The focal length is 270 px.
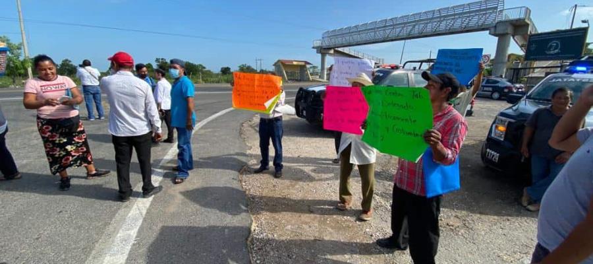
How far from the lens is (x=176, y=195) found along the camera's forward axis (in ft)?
11.5

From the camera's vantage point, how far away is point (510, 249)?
2.67 metres

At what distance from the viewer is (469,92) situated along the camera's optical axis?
3643 mm

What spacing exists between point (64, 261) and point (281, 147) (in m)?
2.83

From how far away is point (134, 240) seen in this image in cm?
254

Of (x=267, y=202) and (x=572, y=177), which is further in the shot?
(x=267, y=202)

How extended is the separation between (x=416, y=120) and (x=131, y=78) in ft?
10.2

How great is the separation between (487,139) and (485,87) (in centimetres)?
1710

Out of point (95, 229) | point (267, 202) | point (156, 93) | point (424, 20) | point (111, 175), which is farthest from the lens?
point (424, 20)

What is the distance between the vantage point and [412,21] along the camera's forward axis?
35656mm

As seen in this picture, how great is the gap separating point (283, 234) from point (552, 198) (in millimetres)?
2136

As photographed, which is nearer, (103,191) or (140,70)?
(103,191)

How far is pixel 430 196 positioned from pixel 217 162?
3.72 metres

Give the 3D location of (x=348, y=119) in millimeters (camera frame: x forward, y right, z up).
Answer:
(2678, 523, 122)

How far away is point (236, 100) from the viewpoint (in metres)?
4.10

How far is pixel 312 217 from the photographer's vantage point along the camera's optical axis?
3.10m

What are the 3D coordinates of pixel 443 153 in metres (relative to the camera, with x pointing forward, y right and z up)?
(1.70, 0.93, -0.14)

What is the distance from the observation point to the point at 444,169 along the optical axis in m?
2.01

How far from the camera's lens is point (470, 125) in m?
9.04

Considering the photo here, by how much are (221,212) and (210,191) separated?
0.65 meters

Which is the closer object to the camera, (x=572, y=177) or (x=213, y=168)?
(x=572, y=177)

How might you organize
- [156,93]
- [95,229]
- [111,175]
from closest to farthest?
1. [95,229]
2. [111,175]
3. [156,93]

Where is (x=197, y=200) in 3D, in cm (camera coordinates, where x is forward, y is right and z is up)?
(338, -124, -86)
